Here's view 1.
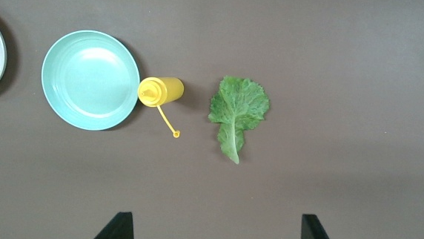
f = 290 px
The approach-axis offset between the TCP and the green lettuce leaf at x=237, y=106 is 42.1 cm.
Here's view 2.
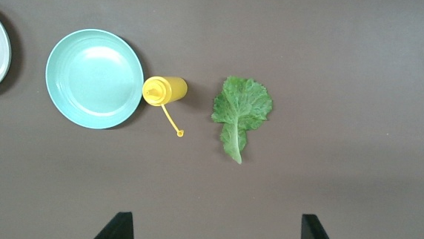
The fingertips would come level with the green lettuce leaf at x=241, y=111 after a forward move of 42.3 cm.
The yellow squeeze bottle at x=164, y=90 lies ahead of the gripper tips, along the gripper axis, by 29.4 cm.
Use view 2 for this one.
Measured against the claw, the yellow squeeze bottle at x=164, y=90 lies left.
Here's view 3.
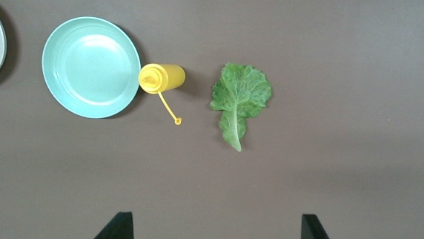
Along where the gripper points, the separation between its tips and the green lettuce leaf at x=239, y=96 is 41.9 cm.
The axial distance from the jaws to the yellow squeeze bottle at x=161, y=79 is 29.1 cm.
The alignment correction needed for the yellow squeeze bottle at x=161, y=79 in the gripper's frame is 10.5 cm left and 8.4 cm up.
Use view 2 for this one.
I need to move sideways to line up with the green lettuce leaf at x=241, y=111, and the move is 1.9 cm right.
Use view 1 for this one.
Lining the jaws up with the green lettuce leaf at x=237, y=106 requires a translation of 1.2 cm right and 3.1 cm up.
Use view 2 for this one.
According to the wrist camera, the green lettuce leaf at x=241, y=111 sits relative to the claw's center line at 2.0 cm up.
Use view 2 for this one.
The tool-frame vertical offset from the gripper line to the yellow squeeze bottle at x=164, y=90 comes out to 6.6 cm up.
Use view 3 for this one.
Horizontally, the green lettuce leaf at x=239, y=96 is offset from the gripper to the right.
